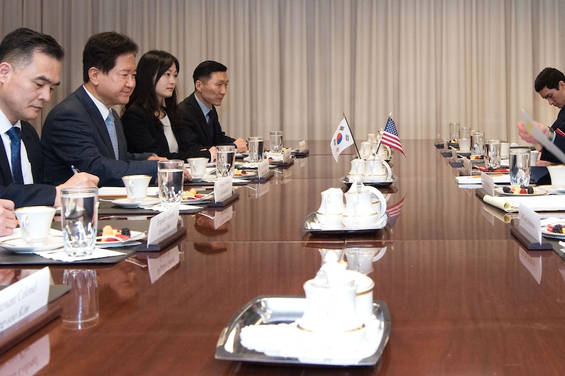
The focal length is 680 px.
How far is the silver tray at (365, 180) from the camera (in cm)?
304.3
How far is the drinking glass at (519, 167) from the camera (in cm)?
268.8
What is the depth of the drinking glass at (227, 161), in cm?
299.6
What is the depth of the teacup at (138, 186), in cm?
241.4
